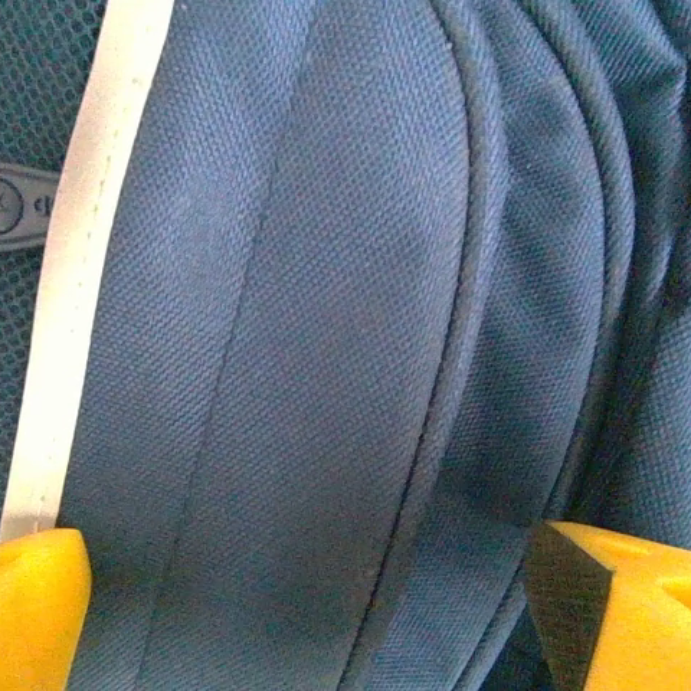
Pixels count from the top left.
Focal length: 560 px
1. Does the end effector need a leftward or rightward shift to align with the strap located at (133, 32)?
left
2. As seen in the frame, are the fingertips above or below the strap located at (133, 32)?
below
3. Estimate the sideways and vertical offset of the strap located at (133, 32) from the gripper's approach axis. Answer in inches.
left: 1.0 in, up: 3.0 in
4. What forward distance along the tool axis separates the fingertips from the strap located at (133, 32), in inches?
about 0.8 in
